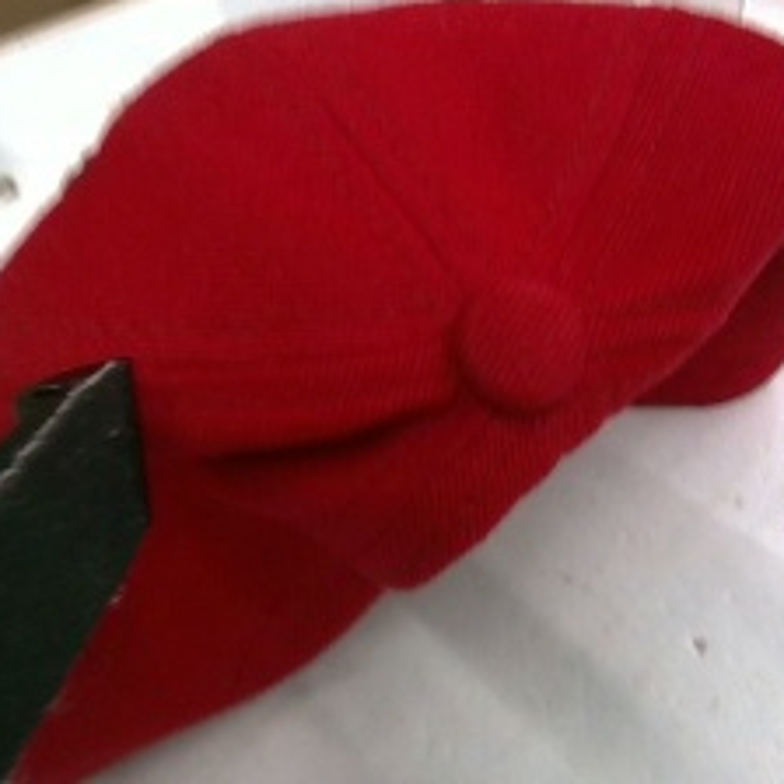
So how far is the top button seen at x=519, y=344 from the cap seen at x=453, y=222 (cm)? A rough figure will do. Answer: 2 cm
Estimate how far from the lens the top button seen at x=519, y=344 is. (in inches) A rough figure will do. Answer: 4 in
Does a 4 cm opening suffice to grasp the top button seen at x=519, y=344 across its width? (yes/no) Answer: yes
